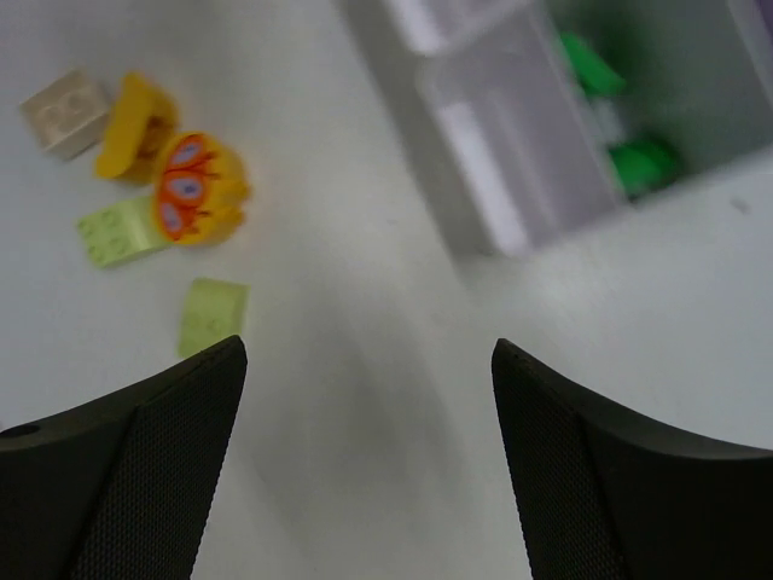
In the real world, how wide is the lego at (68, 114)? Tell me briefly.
The lego at (68, 114) is roughly 1.9 in across.
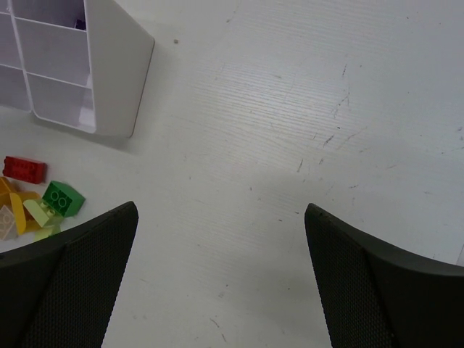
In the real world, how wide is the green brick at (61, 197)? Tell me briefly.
The green brick at (61, 197) is roughly 1.5 in across.
